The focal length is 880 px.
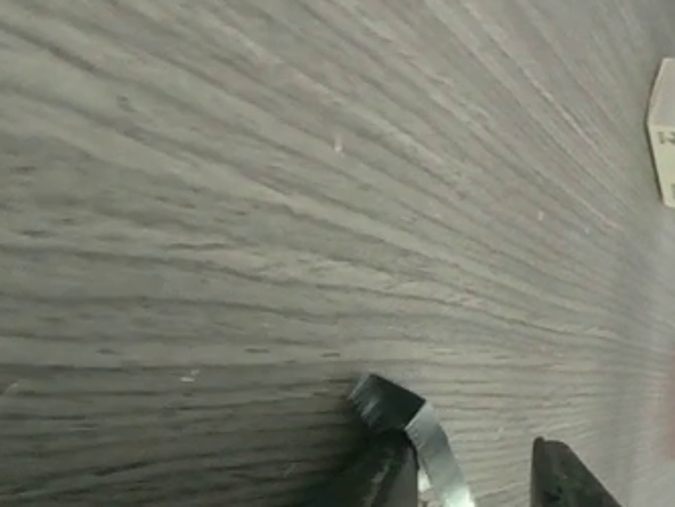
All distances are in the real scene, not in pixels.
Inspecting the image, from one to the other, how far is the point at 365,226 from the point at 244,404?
0.042 meters

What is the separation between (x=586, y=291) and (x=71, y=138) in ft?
0.725

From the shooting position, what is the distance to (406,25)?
0.161 m

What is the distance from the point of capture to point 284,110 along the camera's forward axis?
13.0 centimetres

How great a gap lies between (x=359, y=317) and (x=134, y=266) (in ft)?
0.179

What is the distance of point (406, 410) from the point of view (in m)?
0.147

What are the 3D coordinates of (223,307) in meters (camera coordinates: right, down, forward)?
(-0.014, 0.007, 0.120)

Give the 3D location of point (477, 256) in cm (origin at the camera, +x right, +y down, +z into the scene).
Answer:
(3.2, 0.1, 19.7)

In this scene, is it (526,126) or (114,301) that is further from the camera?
(526,126)

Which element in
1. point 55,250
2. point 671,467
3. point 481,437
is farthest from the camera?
point 671,467

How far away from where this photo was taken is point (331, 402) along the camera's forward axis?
0.144m

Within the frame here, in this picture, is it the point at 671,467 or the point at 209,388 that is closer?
the point at 209,388

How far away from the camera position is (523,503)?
240 millimetres

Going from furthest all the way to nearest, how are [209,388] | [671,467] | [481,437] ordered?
[671,467], [481,437], [209,388]

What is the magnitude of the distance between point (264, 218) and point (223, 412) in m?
0.028

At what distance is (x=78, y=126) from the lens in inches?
3.84

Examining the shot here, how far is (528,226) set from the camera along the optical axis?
230mm

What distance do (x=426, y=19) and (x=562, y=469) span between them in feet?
0.299

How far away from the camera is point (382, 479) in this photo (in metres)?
0.116

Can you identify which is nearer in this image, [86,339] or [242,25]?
[86,339]

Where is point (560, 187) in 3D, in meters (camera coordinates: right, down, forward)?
(0.065, -0.019, 0.253)

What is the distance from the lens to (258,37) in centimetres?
12.4

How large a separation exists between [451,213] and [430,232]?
1.1 cm
